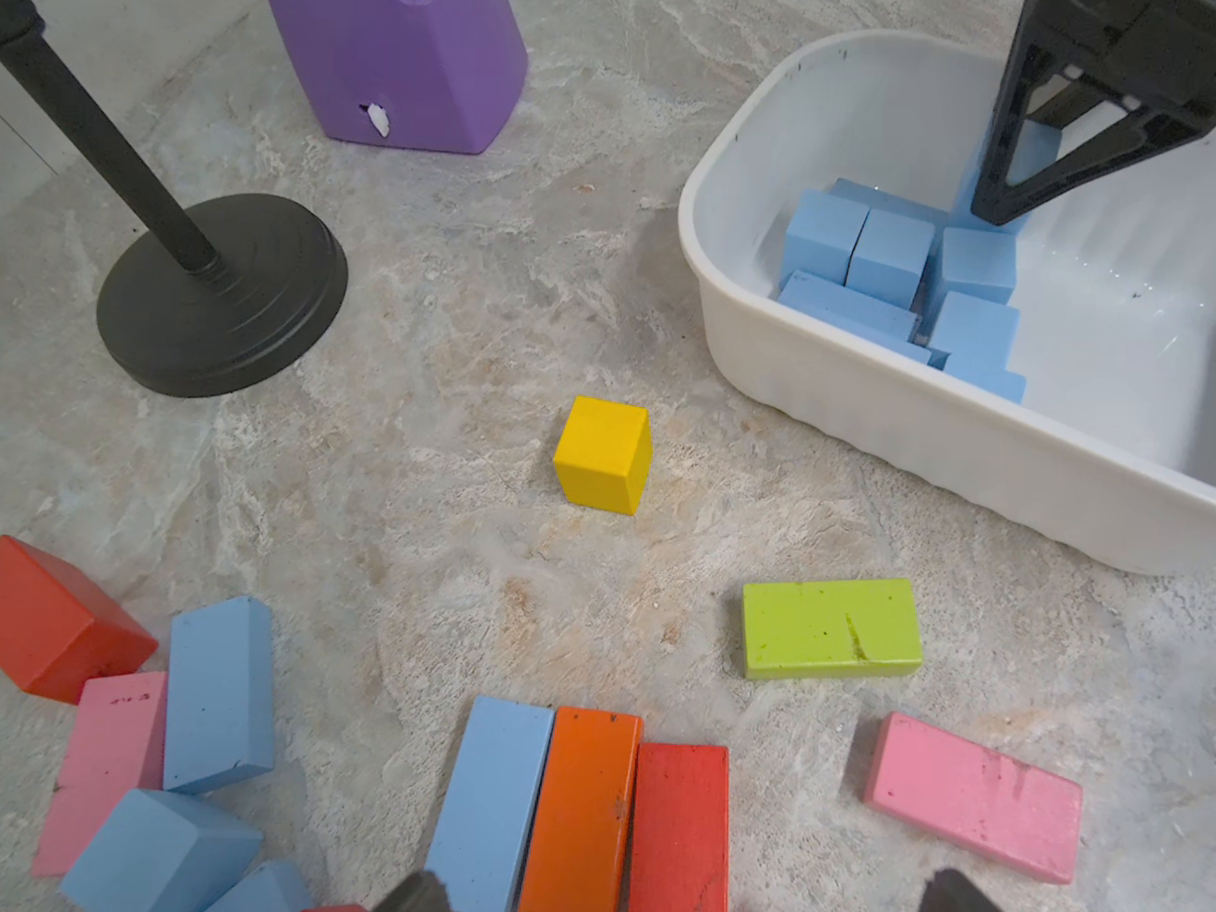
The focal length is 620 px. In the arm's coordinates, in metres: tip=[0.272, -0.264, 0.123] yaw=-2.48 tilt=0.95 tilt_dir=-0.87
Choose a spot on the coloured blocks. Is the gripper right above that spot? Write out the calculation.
Coloured blocks: pixel (680, 849)
Where the gripper would land: (705, 885)
Gap right in the image ≈ -0.007 m
Gap up in the image ≈ 0.008 m
Image right, in the arm's axes = (cos(yaw), sin(yaw)) = (cos(-2.48), sin(-2.48)) = (-0.789, -0.614)
Image up, in the arm's axes = (-sin(yaw), cos(yaw)) = (0.614, -0.789)
Move = gap right × image right + gap up × image up = -0.007 × (-0.789, -0.614) + 0.008 × (0.614, -0.789) = (0.010, -0.002) m
Target = tip + move = (0.272, -0.264) + (0.010, -0.002) = (0.282, -0.266) m
Length of the move = √(0.010² + (-0.002)²) = 0.010 m
Lined up (within 0.02 m)? 0.010 < 0.02, so yes
